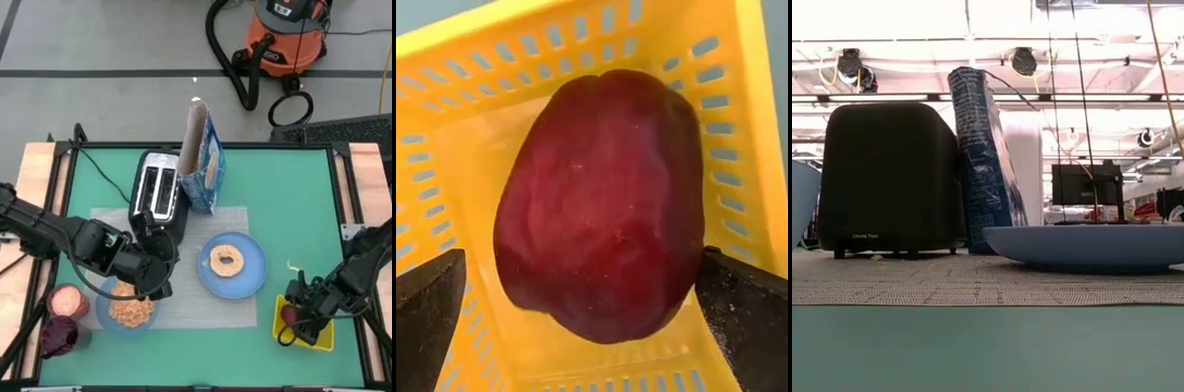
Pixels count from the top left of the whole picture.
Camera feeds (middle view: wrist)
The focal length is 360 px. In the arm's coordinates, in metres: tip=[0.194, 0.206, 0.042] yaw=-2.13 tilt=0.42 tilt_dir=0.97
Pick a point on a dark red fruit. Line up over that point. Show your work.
Dark red fruit: at (602, 204)
Spot straight below the gripper: (576, 261)
Error right in the picture ~ 0.010 m
Error up in the picture ~ 0.022 m
Picture right, in the arm's axes = (cos(yaw), sin(yaw)) = (cos(-2.13), sin(-2.13)) = (-0.531, -0.848)
Picture up, in the arm's axes = (-sin(yaw), cos(yaw)) = (0.848, -0.531)
Move = error right * picture right + error up * picture up = 0.010 * (-0.531, -0.848) + 0.022 * (0.848, -0.531) = (0.013, -0.020) m
New position = tip + move = (0.194, 0.206) + (0.013, -0.020) = (0.207, 0.186) m
Distance to move = sqrt(0.013**2 + (-0.020)**2) = 0.024 m
Lined up to begin with (within 0.02 m)? 0.024 >= 0.02, so no
